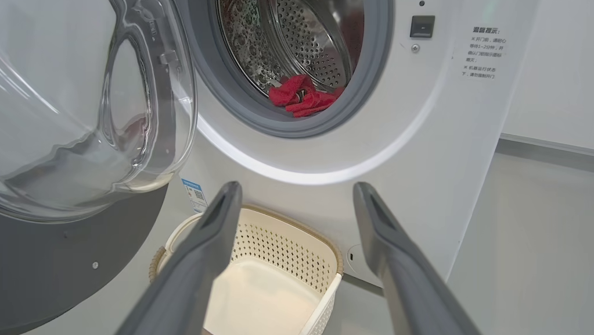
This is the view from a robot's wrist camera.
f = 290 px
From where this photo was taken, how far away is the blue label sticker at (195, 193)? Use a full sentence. The estimated depth of the blue label sticker at (195, 193) from the camera is 64.1 cm.
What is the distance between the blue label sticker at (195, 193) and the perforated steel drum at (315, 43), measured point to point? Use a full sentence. The distance from the blue label sticker at (195, 193) to the perforated steel drum at (315, 43) is 46.7 cm.
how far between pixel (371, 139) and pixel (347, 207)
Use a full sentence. Taking depth into account, pixel (371, 139) and pixel (347, 207) are 11.8 cm apart.
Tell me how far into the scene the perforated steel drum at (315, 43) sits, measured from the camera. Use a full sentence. The estimated depth of the perforated steel drum at (315, 43) from the camera is 71.0 cm.
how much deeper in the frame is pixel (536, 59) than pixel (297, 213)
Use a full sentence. Depth-wise, pixel (536, 59) exceeds pixel (297, 213) by 18.2 cm.
